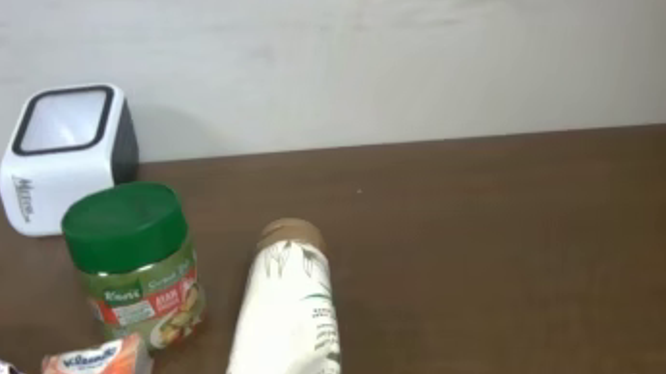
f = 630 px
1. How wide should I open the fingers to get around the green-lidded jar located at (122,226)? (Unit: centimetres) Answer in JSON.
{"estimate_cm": 6.0}
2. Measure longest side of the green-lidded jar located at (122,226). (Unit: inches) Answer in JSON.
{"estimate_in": 3.9}
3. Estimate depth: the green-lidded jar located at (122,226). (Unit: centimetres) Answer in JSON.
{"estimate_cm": 34.1}
